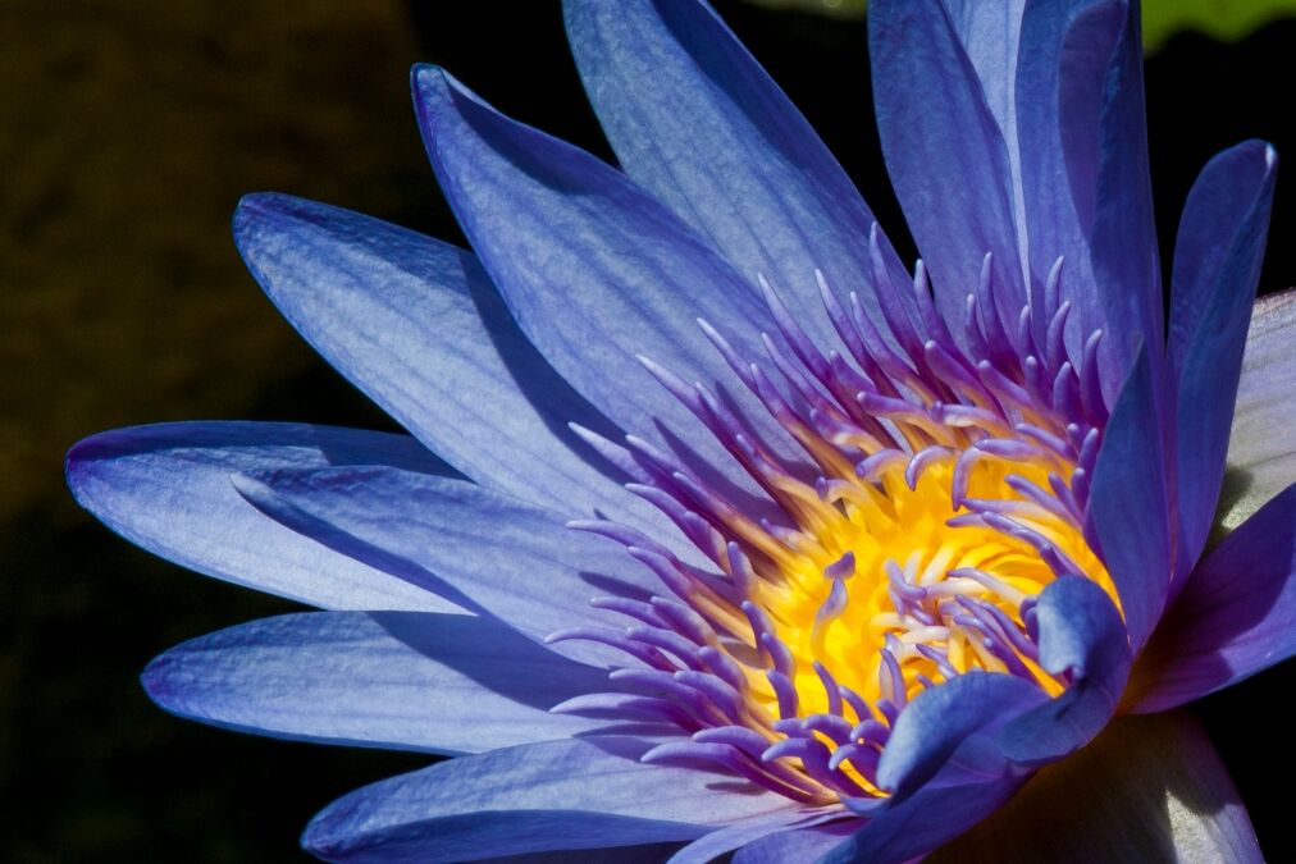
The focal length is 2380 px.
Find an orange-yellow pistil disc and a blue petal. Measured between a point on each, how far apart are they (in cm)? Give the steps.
Orange-yellow pistil disc: at (857, 539), depth ≈ 20.2 cm
Blue petal: at (375, 682), depth ≈ 17.7 cm
Gap across the image ≈ 3.9 cm
Depth gap = 20.2 - 17.7 = 2.5 cm
Straight-line distance = √(gap across the image² + depth gap²) = √(3.9² + 2.5²) = 4.6 cm
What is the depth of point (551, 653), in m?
0.183
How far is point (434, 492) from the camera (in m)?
0.181
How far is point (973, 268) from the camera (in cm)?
18.2
